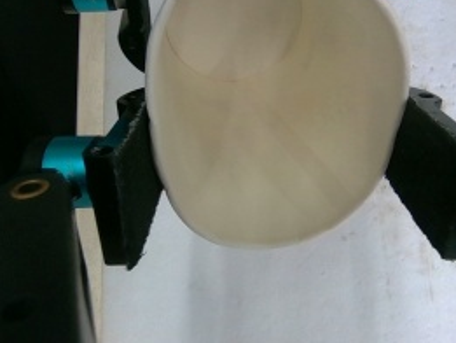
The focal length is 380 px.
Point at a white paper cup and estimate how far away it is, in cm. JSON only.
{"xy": [276, 51], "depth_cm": 14.2}
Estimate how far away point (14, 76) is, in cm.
29.1
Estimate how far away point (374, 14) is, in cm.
8.8
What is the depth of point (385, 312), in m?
0.191
